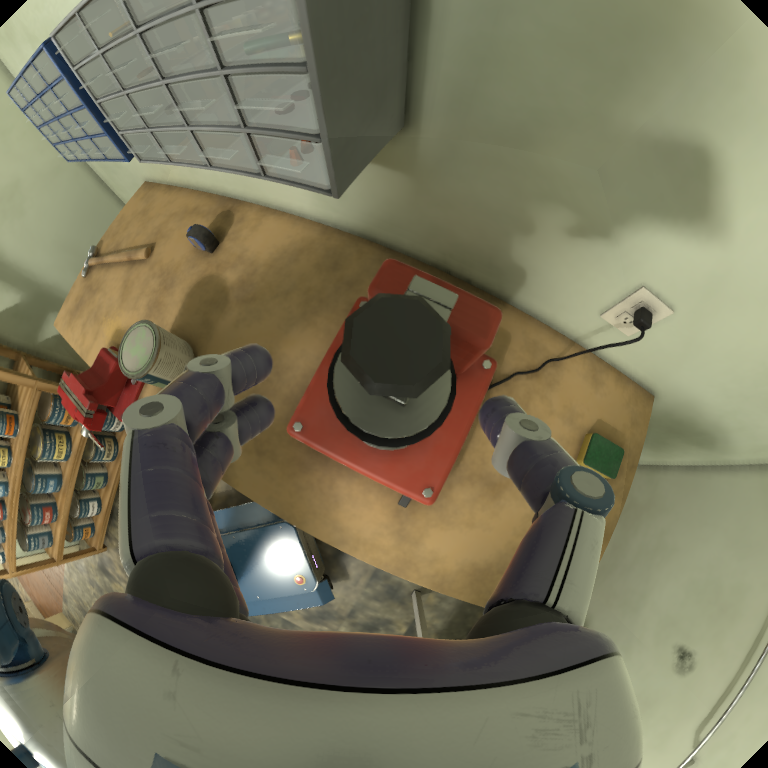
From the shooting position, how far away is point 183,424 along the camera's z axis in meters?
0.070

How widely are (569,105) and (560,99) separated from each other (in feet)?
0.035

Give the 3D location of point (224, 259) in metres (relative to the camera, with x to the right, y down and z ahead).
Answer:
(-0.356, -0.278, 0.606)

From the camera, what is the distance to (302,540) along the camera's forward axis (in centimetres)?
110.8

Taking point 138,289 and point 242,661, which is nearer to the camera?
point 242,661

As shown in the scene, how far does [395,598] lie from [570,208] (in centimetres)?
159.2

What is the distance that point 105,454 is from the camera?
1193mm

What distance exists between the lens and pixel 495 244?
0.451m

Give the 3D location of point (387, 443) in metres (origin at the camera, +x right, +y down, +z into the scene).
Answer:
(0.003, 0.051, 0.266)

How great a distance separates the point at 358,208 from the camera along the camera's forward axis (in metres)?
0.523

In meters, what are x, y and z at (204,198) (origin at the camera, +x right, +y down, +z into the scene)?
(-0.479, -0.495, 0.647)

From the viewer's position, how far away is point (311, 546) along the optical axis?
46.52 inches

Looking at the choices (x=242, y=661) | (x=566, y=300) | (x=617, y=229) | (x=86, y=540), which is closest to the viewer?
(x=242, y=661)

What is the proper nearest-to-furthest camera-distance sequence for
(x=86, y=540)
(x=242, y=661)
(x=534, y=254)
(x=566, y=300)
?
(x=242, y=661) → (x=534, y=254) → (x=566, y=300) → (x=86, y=540)

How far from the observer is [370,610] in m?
1.262

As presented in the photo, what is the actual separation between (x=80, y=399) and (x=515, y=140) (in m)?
0.827

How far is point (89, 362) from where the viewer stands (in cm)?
56.4

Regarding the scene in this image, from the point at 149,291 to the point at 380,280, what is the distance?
2.047 ft

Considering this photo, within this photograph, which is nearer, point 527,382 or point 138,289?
point 527,382

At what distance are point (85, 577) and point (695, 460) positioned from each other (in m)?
3.411

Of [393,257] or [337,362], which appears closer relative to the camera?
[337,362]

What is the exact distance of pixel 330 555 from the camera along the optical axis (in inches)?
51.88

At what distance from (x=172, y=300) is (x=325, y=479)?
0.524 metres
